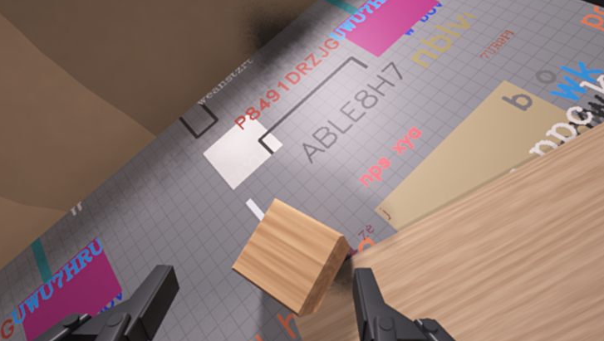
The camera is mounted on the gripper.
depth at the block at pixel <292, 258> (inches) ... 5
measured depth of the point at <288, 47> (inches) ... 10
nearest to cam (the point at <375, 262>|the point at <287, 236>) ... point at <287, 236>
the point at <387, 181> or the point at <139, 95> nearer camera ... point at <387, 181>
